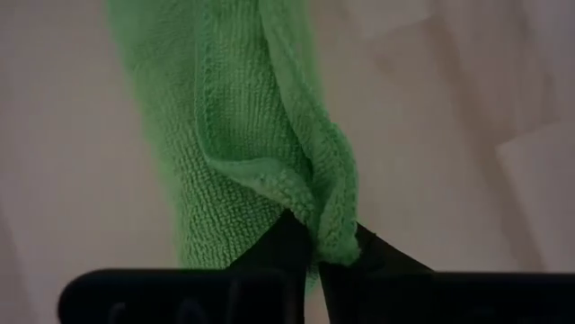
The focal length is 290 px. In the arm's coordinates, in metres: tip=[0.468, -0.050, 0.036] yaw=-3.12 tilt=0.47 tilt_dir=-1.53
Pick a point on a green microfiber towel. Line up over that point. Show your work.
Green microfiber towel: at (284, 143)
Going straight down, the gripper lands at: (311, 212)
Offset right in the picture ≈ -0.012 m
Offset up in the picture ≈ 0.028 m
Picture right, in the arm's axes = (cos(yaw), sin(yaw)) = (cos(-3.12), sin(-3.12)) = (-1.000, -0.022)
Picture up, in the arm's axes = (-sin(yaw), cos(yaw)) = (0.022, -1.000)
Move = offset right × picture right + offset up × picture up = -0.012 × (-1.000, -0.022) + 0.028 × (0.022, -1.000) = (0.013, -0.028) m
New position = tip + move = (0.468, -0.050) + (0.013, -0.028) = (0.481, -0.078) m
Distance to move = √(0.013² + (-0.028)²) = 0.031 m
Already lined up (within 0.02 m)? 0.031 ≥ 0.02, so no
